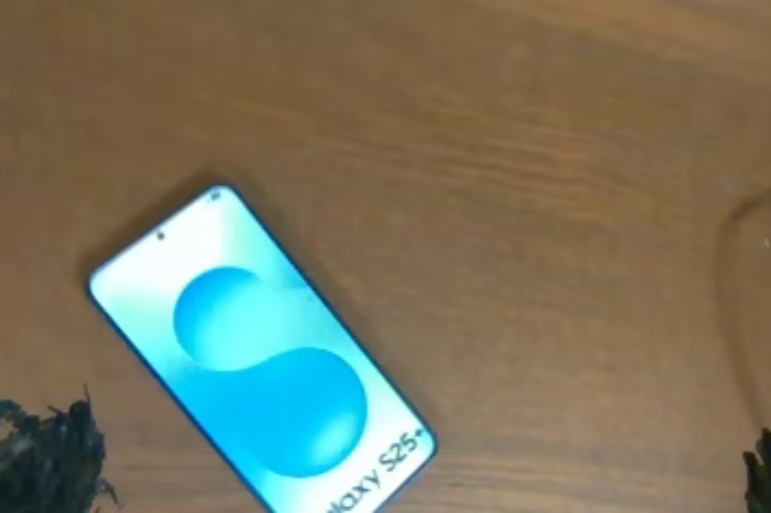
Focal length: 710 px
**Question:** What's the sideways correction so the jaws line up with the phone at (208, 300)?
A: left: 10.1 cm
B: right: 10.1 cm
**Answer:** A: left: 10.1 cm

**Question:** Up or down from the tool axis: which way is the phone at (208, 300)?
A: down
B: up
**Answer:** A: down

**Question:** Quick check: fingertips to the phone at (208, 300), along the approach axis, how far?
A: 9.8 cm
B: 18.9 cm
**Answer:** B: 18.9 cm

